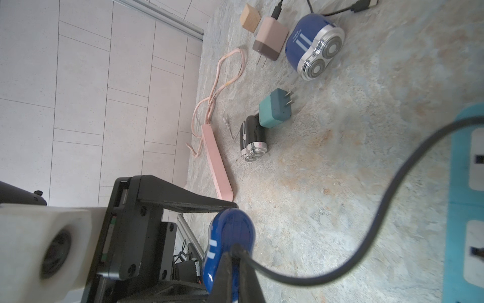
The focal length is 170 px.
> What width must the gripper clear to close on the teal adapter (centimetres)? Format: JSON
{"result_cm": 5.0}
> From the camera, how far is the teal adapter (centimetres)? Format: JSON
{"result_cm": 25.1}
